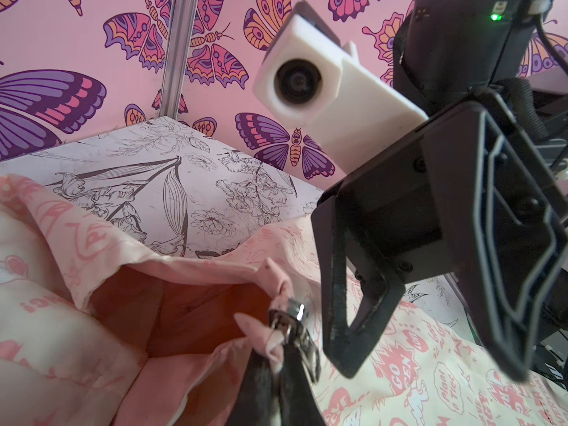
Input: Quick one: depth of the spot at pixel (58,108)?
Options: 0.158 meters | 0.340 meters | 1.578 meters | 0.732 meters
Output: 0.340 meters
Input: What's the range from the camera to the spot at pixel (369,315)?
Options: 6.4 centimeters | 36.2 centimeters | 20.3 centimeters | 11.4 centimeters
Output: 11.4 centimeters
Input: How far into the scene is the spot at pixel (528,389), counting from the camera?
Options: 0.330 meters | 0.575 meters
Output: 0.330 meters
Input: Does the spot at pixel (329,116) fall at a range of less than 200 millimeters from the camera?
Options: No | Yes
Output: Yes
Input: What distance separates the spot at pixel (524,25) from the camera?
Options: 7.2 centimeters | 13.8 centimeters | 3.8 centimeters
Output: 13.8 centimeters
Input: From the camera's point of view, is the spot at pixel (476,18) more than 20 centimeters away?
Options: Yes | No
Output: No
